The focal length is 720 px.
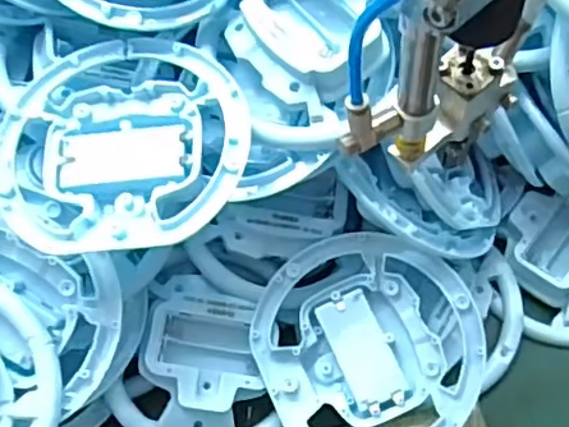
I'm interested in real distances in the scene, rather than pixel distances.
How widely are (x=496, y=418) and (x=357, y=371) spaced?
7.8cm

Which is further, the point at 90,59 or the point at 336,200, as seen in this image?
the point at 336,200

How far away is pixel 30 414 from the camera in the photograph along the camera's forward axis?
0.951ft

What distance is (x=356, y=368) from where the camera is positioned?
33.0cm

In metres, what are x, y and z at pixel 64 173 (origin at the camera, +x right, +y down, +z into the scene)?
(-0.091, -0.017, 0.302)

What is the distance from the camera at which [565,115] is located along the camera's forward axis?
1.051ft

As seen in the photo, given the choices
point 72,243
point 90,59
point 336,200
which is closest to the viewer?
point 72,243

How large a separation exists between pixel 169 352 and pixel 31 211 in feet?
0.299

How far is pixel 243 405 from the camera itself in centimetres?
34.7

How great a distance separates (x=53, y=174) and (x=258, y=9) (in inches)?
4.35

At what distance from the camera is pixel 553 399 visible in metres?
0.350

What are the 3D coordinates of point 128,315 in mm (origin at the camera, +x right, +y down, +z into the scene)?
(-73, 47, 337)

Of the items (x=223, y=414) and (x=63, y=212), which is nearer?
(x=63, y=212)

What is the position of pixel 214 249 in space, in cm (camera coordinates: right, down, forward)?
(-3.4, 1.8, 35.4)

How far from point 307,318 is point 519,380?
11.3 centimetres

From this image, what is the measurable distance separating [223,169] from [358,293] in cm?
9.7

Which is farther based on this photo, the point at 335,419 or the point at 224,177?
the point at 335,419

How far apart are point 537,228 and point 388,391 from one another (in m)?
0.126

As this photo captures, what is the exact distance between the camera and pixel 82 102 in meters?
0.316

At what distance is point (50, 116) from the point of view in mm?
312

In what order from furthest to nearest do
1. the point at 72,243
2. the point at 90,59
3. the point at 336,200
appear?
the point at 336,200 > the point at 90,59 > the point at 72,243

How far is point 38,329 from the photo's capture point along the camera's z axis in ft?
0.980

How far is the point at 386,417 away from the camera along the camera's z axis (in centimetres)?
32.1
